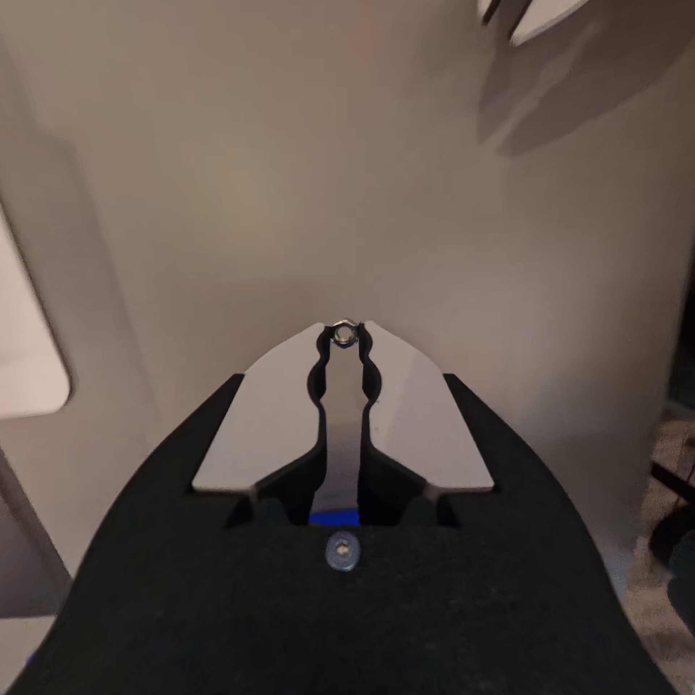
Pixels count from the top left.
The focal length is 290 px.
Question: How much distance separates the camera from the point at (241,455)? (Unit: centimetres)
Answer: 6.9

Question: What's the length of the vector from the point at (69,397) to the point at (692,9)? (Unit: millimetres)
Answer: 507

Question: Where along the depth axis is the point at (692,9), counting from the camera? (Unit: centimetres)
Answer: 17.0

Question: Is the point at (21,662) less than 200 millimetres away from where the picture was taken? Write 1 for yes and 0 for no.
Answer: 0

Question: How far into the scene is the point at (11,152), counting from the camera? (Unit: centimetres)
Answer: 19.9

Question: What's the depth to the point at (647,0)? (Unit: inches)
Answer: 6.7

